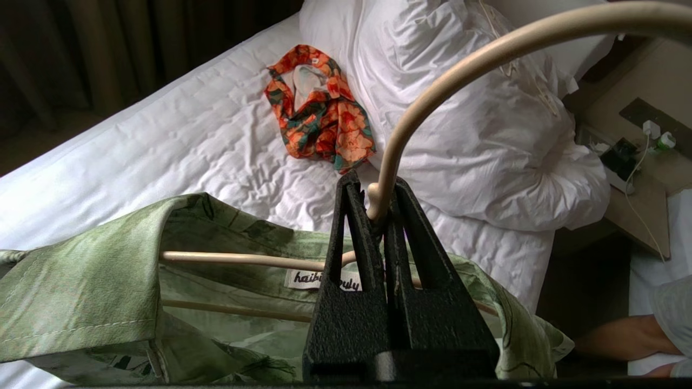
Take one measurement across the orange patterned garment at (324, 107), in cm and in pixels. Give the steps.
Actual size ≈ 22.7 cm
Edges: (280, 133), (350, 92)
Size in the image = √((350 - 280)² + (133 - 92)²) = 81 px
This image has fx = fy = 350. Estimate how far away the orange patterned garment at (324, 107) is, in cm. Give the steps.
Depth = focal length · actual size / size in the image = 350 · 22.7 / 81 = 98.1 cm
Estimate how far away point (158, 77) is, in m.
1.646
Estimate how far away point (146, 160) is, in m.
0.809
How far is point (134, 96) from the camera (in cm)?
159.0
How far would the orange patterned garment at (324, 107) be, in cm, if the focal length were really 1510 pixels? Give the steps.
Depth = focal length · actual size / size in the image = 1510 · 22.7 / 81 = 423.2 cm
